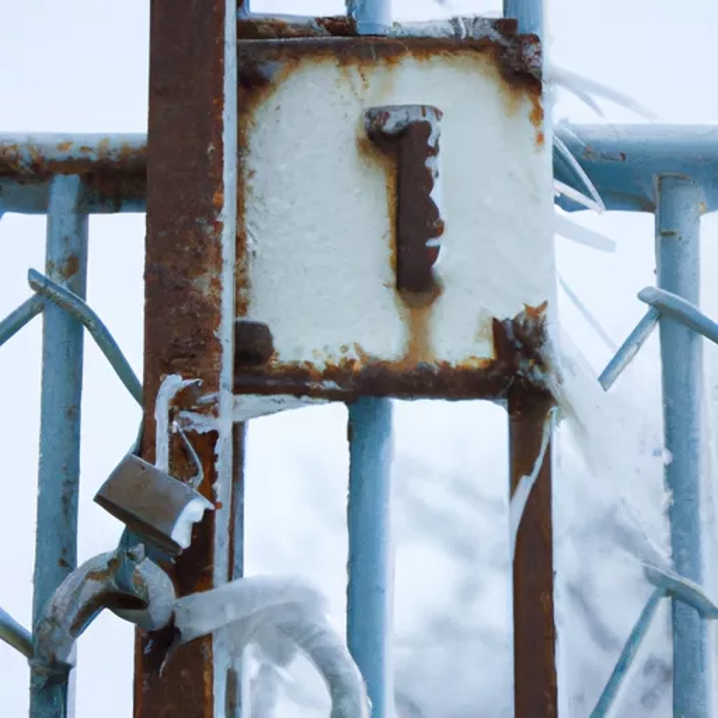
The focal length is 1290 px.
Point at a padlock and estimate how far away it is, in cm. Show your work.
Location: (153, 504)
Edges: (110, 476), (191, 529)
Size in the image = √((191 − 110)² + (529 − 476)²) = 97 px
Actual size ≈ 4.7 cm
Depth = focal length × actual size / size in the image = 1290 × 4.7 / 97 = 62.5 cm
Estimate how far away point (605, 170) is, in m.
0.86
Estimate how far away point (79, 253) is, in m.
0.86
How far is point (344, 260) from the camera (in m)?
0.71
